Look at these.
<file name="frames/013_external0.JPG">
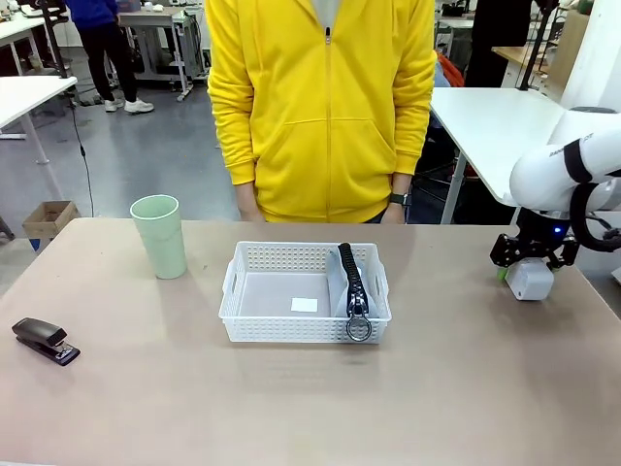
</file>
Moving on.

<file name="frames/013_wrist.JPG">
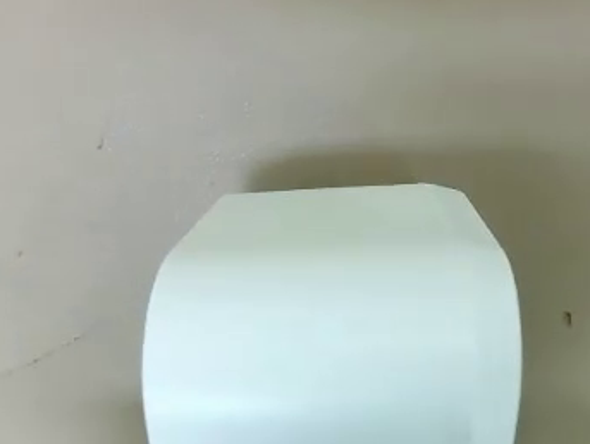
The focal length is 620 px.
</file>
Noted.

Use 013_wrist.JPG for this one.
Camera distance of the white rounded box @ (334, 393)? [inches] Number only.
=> 2.9
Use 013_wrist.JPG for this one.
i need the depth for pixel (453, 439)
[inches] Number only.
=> 2.9
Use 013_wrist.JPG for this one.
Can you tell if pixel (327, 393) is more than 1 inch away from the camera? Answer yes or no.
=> yes
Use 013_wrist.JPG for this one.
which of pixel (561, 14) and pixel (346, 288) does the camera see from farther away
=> pixel (561, 14)
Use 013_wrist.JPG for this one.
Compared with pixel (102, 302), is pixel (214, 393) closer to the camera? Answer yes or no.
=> yes
